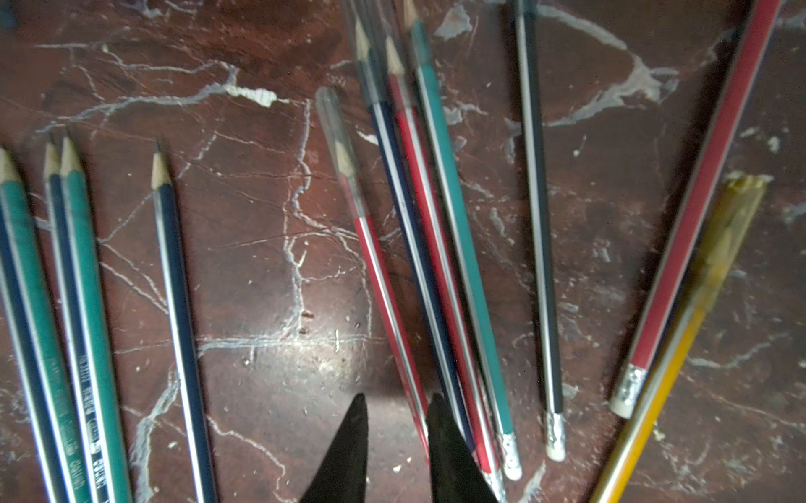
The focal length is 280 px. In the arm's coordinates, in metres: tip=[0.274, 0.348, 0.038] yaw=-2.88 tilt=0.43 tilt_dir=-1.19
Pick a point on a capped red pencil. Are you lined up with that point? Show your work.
Capped red pencil: pixel (375, 261)
Spot straight below the gripper: (400, 381)
Error right in the picture ≈ -0.011 m
Error up in the picture ≈ 0.045 m
Picture right, in the arm's axes = (cos(yaw), sin(yaw)) = (cos(-2.88), sin(-2.88)) = (-0.966, -0.259)
Picture up, in the arm's axes = (-sin(yaw), cos(yaw)) = (0.259, -0.966)
Move = error right × picture right + error up × picture up = -0.011 × (-0.966, -0.259) + 0.045 × (0.259, -0.966) = (0.022, -0.041) m
Goal = tip + move = (0.274, 0.348) + (0.022, -0.041) = (0.296, 0.307) m
Length of the move = √(0.022² + (-0.041)²) = 0.047 m
Lined up (within 0.02 m)? 0.047 ≥ 0.02, so no
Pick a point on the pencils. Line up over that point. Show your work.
Pencils: pixel (436, 218)
Spot straight below the gripper: (400, 381)
Error right in the picture ≈ 0.013 m
Error up in the picture ≈ 0.061 m
Picture right, in the arm's axes = (cos(yaw), sin(yaw)) = (cos(-2.88), sin(-2.88)) = (-0.966, -0.259)
Picture up, in the arm's axes = (-sin(yaw), cos(yaw)) = (0.259, -0.966)
Move = error right × picture right + error up × picture up = 0.013 × (-0.966, -0.259) + 0.061 × (0.259, -0.966) = (0.003, -0.062) m
Goal = tip + move = (0.274, 0.348) + (0.003, -0.062) = (0.277, 0.286) m
Length of the move = √(0.003² + (-0.062)²) = 0.062 m
Lined up before moving (within 0.02 m)? 0.062 ≥ 0.02, so no
